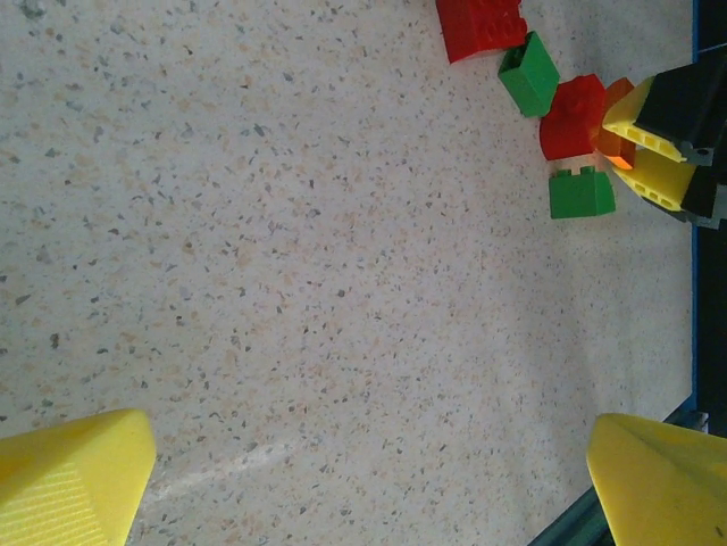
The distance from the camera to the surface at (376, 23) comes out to 20.3 cm.
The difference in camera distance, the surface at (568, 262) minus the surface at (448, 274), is 9.1 cm.
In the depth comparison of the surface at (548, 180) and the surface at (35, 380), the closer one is the surface at (35, 380).
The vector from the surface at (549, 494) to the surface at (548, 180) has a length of 22.5 cm.
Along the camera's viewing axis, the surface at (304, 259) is 18.0 cm out.
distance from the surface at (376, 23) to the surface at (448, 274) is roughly 12.8 cm
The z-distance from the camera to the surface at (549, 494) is 31.8 cm.
